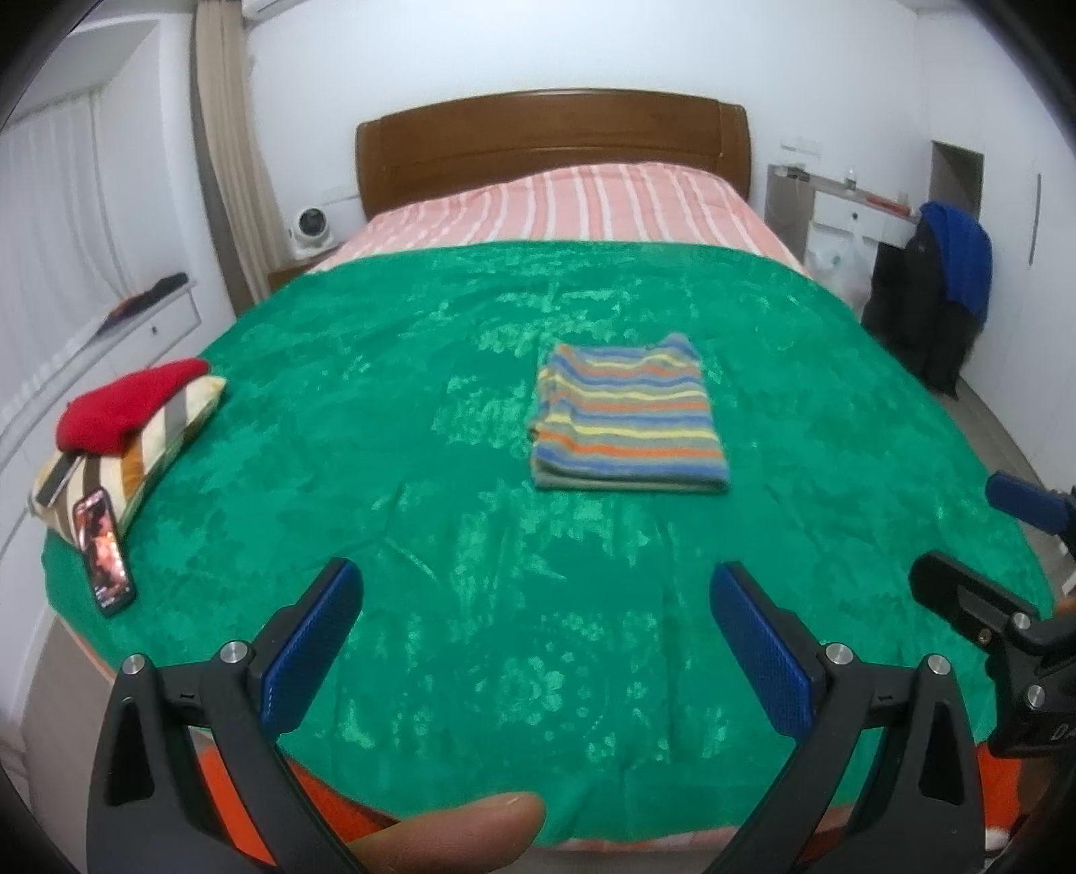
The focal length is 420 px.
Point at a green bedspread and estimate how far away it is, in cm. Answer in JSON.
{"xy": [471, 538], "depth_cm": 35.8}
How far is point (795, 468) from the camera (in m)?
0.394
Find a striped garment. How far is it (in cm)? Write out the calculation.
Position in the image: (629, 421)
Edges: (534, 413), (712, 413)
Span in pixels = 712 - 534 = 178 px
Actual span ≈ 20.0 cm
Depth = focal length * actual span / span in pixels = 420 * 20.0 / 178 = 47.2 cm
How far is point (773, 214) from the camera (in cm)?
166.6
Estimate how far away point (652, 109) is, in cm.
142.7
